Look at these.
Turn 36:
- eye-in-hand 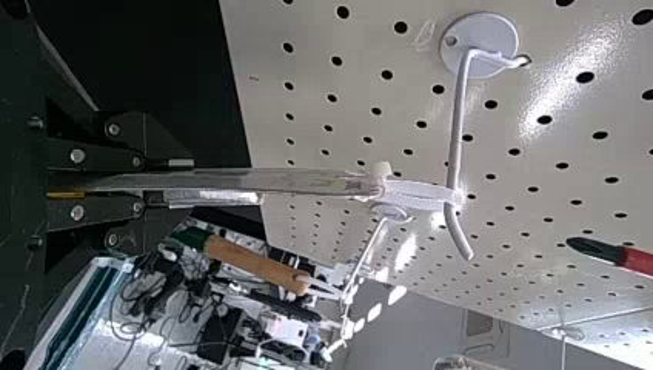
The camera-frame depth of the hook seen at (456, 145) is 128 millimetres.
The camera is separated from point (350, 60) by 184 millimetres.
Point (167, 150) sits 132 millimetres from the camera.
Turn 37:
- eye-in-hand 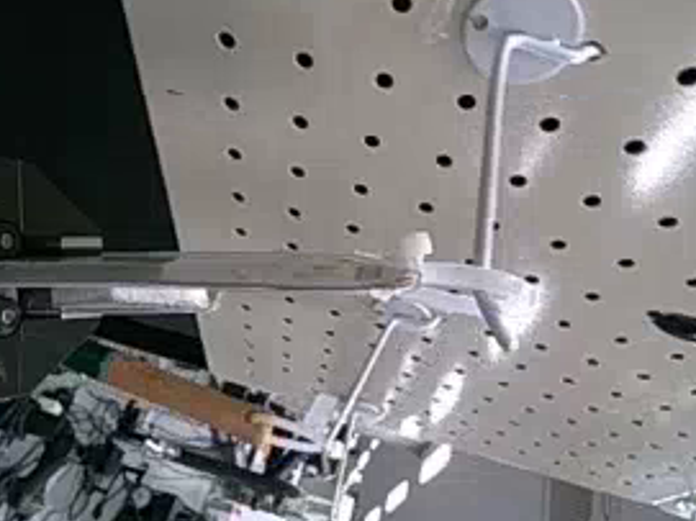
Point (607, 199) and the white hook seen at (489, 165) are 95 millimetres apart.
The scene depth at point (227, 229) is 295 millimetres.
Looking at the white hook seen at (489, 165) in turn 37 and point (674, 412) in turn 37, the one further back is point (674, 412) in turn 37.
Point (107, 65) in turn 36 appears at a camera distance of 329 millimetres.
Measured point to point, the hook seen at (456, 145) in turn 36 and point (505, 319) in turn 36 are 439 millimetres apart.
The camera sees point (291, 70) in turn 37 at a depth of 201 millimetres.
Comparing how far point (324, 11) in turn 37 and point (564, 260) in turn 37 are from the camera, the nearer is point (324, 11) in turn 37.
